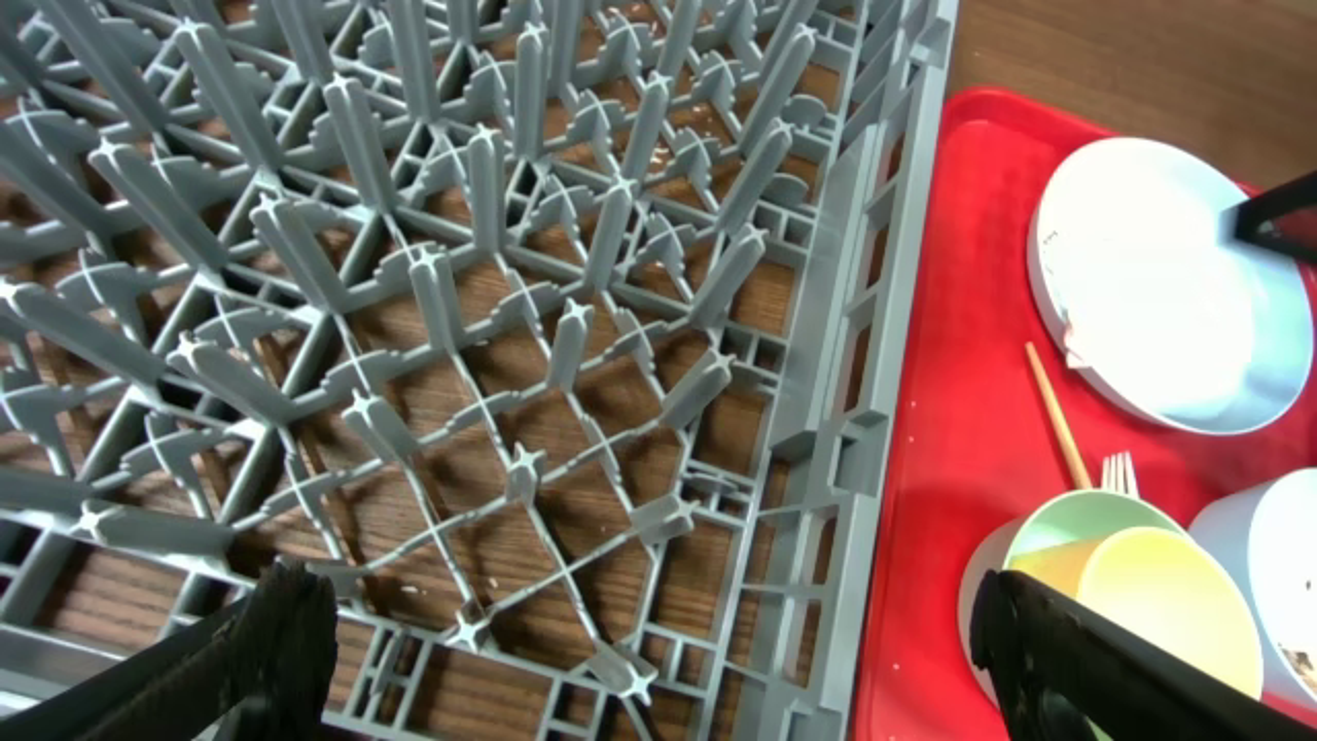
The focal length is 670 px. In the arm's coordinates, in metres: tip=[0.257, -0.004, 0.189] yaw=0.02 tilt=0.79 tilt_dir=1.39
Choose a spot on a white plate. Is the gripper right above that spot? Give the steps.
White plate: at (1178, 315)
Spot straight below the gripper: (565, 597)
Gap right in the image: about 0.355 m
Gap up in the image: about 0.161 m
Image right, in the arm's axes = (cos(yaw), sin(yaw)) = (cos(0.02), sin(0.02)) = (1.000, 0.020)
Image up, in the arm's axes = (-sin(yaw), cos(yaw)) = (-0.020, 1.000)
Move = gap right * image right + gap up * image up = 0.355 * (1.000, 0.020) + 0.161 * (-0.020, 1.000) = (0.352, 0.168) m
Goal = tip + move = (0.257, -0.004) + (0.352, 0.168) = (0.609, 0.164) m
Length of the move = sqrt(0.352^2 + 0.168^2) = 0.390 m
Lined up (within 0.02 m)? 0.390 >= 0.02, so no
